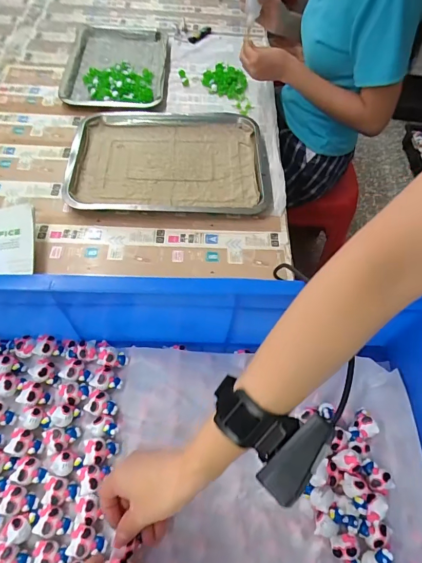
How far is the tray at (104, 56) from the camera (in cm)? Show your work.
Endpoints: (64, 69), (165, 69)
Physical size ≈ 23.3 cm
Size in pixels = 165 - 64 = 101 px
Focal length ≈ 370 px
Distance = focal length × physical size / size in pixels = 370 × 23.3 / 101 = 85.4 cm
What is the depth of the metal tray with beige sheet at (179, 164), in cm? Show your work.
Endpoints: (66, 164), (268, 164)
Physical size ≈ 37.8 cm
Size in pixels = 268 - 66 = 202 px
Distance = focal length × physical size / size in pixels = 370 × 37.8 / 202 = 69.2 cm
